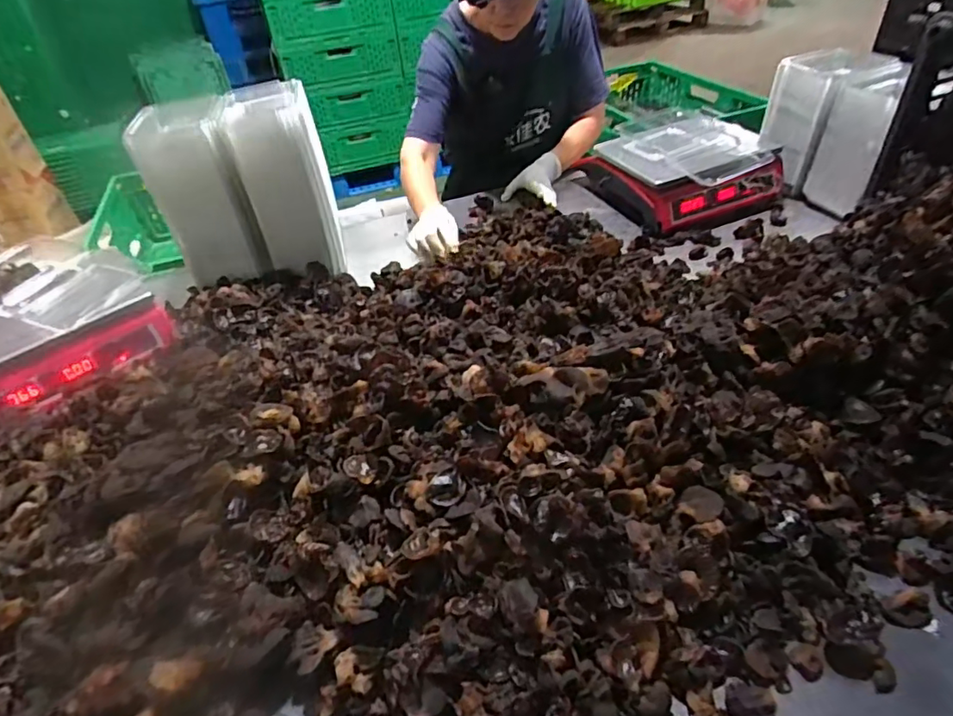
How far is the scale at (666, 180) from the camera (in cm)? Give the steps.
Opposite edges: (608, 204), (779, 145)
Physical size: about 40.1 cm
Size in pixels = sqrt((779 - 608)^2 + (204 - 145)^2) = 181 px
Focal length: about 560 px
Distance = focal length * physical size / size in pixels = 560 * 40.1 / 181 = 124.1 cm
